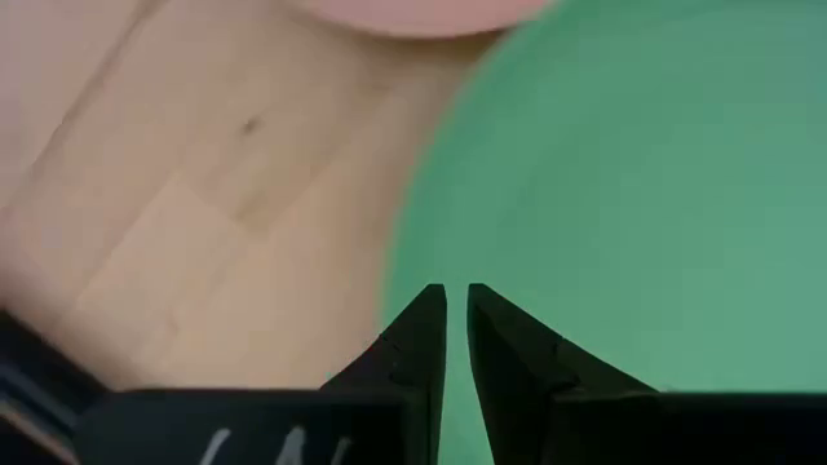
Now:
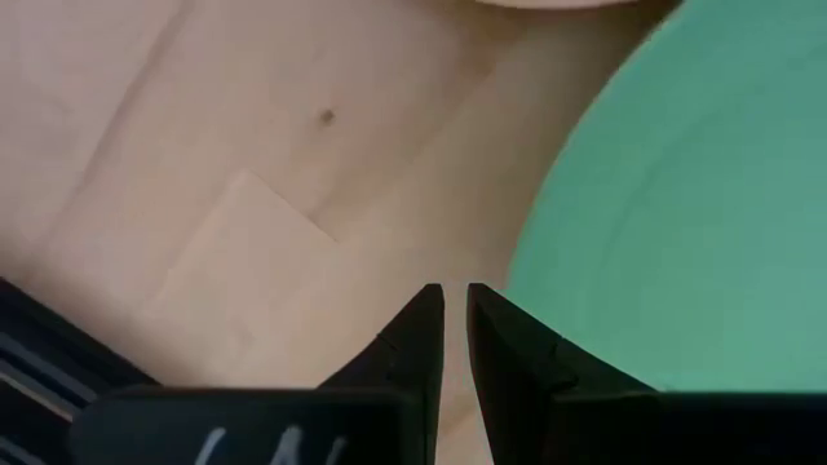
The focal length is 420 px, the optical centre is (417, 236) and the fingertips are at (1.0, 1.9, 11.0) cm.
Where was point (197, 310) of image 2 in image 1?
[128, 300]
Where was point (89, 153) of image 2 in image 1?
[39, 151]
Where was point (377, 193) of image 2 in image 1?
[292, 195]
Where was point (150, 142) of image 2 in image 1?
[94, 144]
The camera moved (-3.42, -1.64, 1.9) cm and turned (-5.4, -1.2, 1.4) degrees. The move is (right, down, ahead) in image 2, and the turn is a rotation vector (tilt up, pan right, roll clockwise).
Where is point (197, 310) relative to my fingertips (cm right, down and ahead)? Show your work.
In image 1: (128, 300)
Lens distortion: small
Without the rotation = (128, 300) rotated by (5.4, 1.2, -1.4) degrees = (145, 266)
Parallax in x = 145 - 197 = -52 px
Pixels from centre = 145 - 417 = -272 px
Depth = (focal length · move right - pixels from centre · move ahead) / parallax = (420 · (-3.42) - (-272) · 1.9) / (-52) = (-1436.4 - (-516.8)) / (-52) = -919.6 / (-52) = 17.7 cm
Right of the camera = (x - centre x) · depth / focal length = (197 - 417) · 17.7 / 420 = -9.3 cm
Down from the camera = (y - centre y) · depth / focal length = (310 - 236) · 17.7 / 420 = 3.1 cm
Offset = (right, down, depth) - fingertips = (-9.3, 3.1, 17.7) - (1.0, 1.9, 11.0) = (-10.3, 1.2, 6.7) cm
Between the fingers? no
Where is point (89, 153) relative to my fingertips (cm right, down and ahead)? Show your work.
In image 1: (39, 151)
Lens distortion: small
Without the rotation = (39, 151) rotated by (5.4, 1.2, -1.4) degrees = (44, 120)
Parallax in x = 44 - 89 = -45 px
Pixels from centre = 44 - 417 = -373 px
Depth = (focal length · move right - pixels from centre · move ahead) / parallax = (420 · (-3.42) - (-373) · 1.9) / (-45) = (-1436.4 - (-708.7)) / (-45) = -727.7 / (-45) = 16.2 cm
Right of the camera ≈ -12.8 cm
Down from the camera ≈ -3.3 cm
Offset = (right, down, depth) - fingertips = (-12.8, -3.3, 16.2) - (1.0, 1.9, 11.0) = (-13.8, -5.2, 5.2) cm
Between the fingers? no
